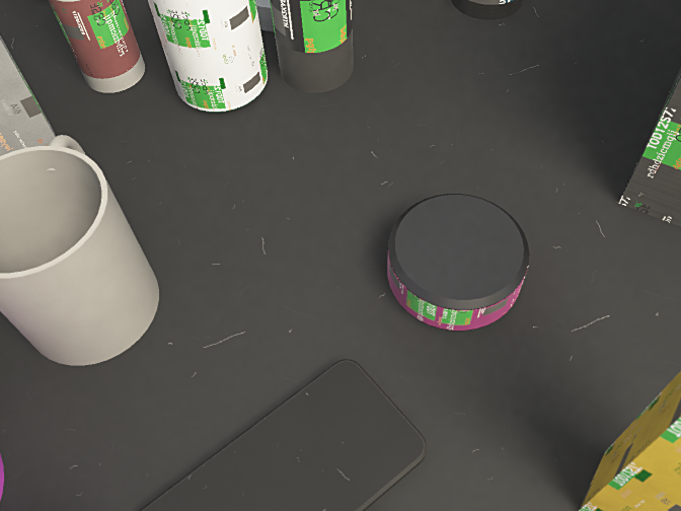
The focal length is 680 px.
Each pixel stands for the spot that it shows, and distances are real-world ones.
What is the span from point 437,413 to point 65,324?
0.21 meters

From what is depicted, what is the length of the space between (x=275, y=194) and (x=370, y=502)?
0.22 meters

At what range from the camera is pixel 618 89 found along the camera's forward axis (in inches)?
20.72

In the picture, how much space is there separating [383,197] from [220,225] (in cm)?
11.6

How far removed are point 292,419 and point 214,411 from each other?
0.05 metres

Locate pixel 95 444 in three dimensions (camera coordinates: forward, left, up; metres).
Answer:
(0.388, 0.141, -0.109)

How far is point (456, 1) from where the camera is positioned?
0.58m

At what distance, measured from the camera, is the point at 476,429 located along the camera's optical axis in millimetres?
385

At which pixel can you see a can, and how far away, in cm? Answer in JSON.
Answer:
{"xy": [456, 262], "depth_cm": 40.5}

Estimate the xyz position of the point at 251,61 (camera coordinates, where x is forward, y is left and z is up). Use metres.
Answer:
(0.504, 0.066, 0.144)

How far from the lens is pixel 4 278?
0.33m

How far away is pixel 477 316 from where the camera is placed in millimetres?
401

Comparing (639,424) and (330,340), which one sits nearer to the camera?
(639,424)

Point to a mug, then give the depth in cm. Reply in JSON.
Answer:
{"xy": [39, 227], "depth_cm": 42.2}

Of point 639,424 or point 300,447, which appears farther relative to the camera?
point 300,447

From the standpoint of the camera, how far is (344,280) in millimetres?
442

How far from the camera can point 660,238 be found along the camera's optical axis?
450 millimetres

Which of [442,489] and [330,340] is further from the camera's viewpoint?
[330,340]

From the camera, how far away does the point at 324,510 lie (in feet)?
1.17
